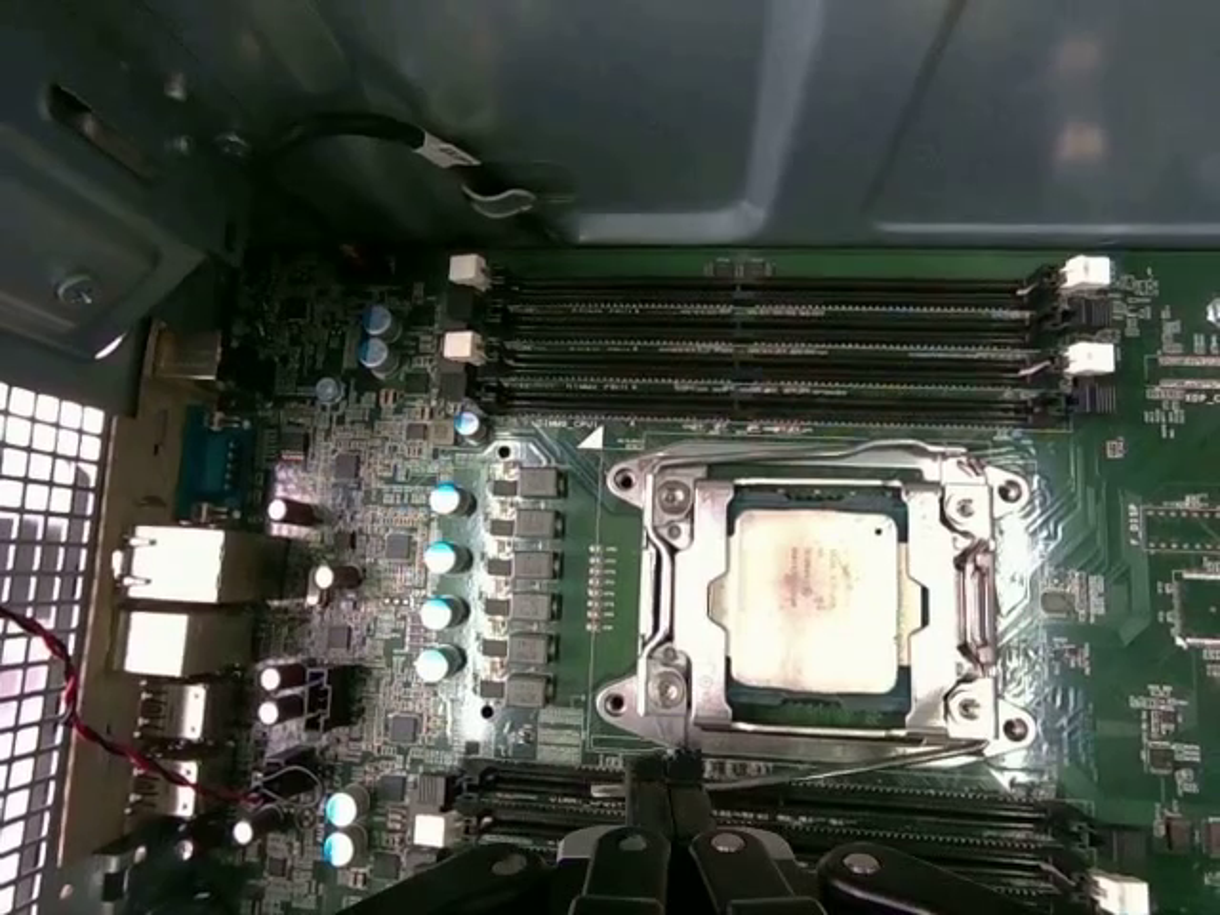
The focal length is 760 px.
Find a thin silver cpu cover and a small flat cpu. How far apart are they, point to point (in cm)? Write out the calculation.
Thin silver cpu cover: pixel (963, 607), depth ≈ 17.5 cm
Small flat cpu: pixel (818, 603), depth ≈ 17.7 cm
Offset across the image ≈ 3.3 cm
Depth offset = 17.7 - 17.5 = 0.2 cm
Straight-line distance = sqrt(offset across the image^2 + depth offset^2) = sqrt(3.3^2 + 0.2^2) = 3.3 cm
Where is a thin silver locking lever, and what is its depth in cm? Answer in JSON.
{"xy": [877, 767], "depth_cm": 17.6}
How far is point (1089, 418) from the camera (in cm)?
18.4
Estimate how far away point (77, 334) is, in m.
0.153
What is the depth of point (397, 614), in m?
0.196
